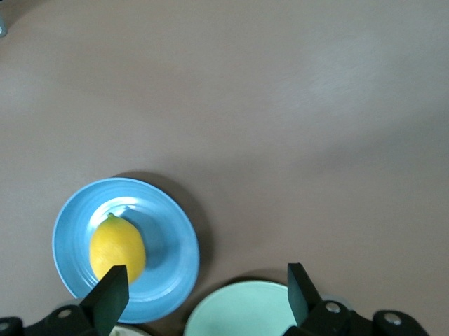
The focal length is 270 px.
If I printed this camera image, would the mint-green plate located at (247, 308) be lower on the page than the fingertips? Yes.
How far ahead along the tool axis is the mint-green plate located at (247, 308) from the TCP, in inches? The mint-green plate located at (247, 308): 7.1 inches.
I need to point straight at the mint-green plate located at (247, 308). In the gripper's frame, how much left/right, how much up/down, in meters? Move 0.041 meters to the right and 0.148 meters down.
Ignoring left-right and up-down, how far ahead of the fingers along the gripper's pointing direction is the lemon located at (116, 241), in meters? 0.145 meters ahead.
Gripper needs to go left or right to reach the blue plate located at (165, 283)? left
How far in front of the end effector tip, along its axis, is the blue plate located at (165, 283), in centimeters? Roughly 18.7 centimeters ahead of the tips.
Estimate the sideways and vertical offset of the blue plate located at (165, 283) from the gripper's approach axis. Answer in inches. To line the gripper up with the blue plate located at (165, 283) in its own frame, it should move 2.7 inches to the left and 4.6 inches down.
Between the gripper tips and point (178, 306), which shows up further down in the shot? In the shot, point (178, 306) appears further down.
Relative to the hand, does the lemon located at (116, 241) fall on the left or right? For the lemon located at (116, 241), it's left.
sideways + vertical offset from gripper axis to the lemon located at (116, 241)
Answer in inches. To line the gripper up with the lemon located at (116, 241) in its own frame, it should move 4.5 inches to the left and 1.6 inches down.
